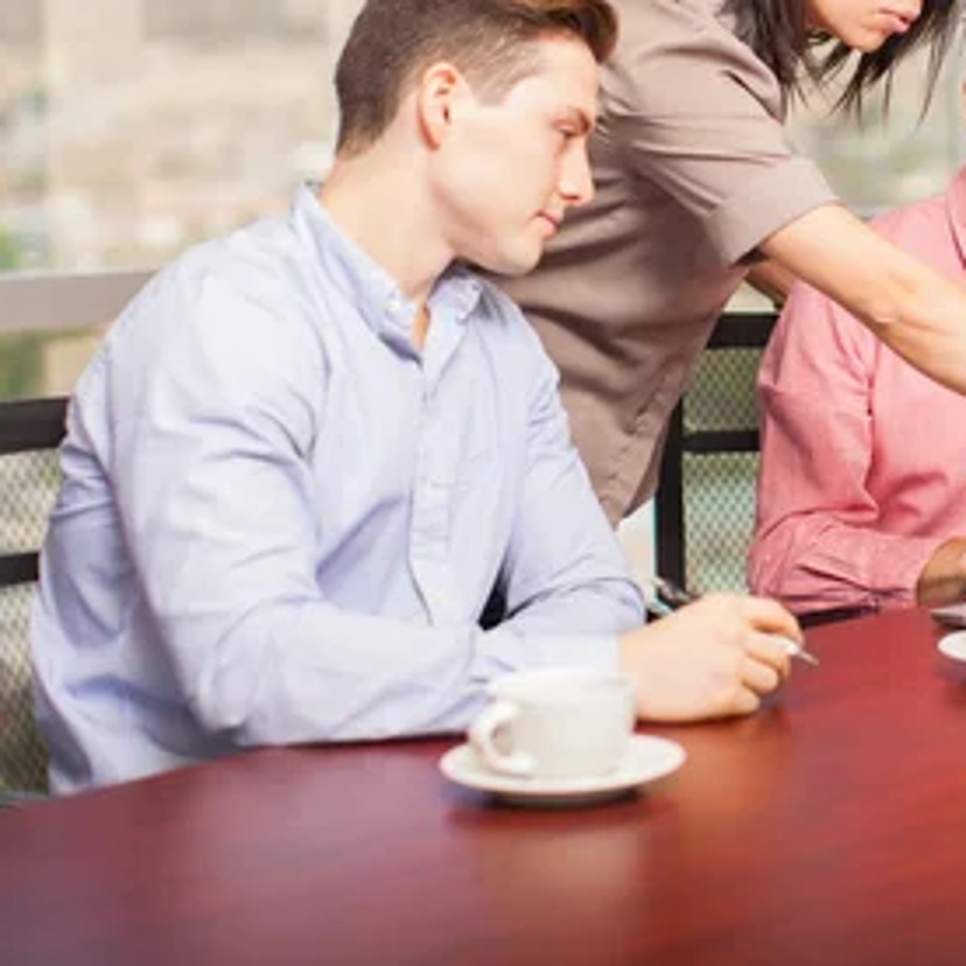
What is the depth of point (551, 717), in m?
1.37
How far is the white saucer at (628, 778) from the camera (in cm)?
136.9
